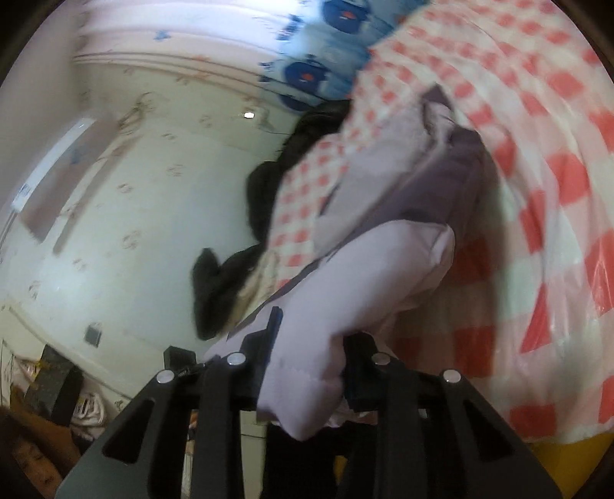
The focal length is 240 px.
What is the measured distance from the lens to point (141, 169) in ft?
3.686

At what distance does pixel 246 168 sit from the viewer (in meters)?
1.452

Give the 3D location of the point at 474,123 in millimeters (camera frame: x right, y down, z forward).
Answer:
(274, -218, 267)

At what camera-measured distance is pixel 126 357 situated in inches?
29.18

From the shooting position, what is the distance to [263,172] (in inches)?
47.10

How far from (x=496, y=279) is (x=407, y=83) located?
2.204 ft

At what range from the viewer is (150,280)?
0.939m

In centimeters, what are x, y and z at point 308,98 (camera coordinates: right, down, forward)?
(0.4, -81.7, 101.9)

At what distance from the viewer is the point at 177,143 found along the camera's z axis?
1303 mm

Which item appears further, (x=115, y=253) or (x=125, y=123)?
(x=125, y=123)

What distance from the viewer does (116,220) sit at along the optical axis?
95.1cm

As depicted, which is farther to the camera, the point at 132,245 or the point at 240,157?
the point at 240,157

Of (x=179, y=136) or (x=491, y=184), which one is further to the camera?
(x=179, y=136)

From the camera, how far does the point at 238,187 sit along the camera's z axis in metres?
1.365

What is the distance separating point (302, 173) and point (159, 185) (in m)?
0.856

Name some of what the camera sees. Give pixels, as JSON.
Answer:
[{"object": "checked sheet", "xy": [557, 191]}]

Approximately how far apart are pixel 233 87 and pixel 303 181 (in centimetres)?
70.4

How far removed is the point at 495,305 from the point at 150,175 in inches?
62.52
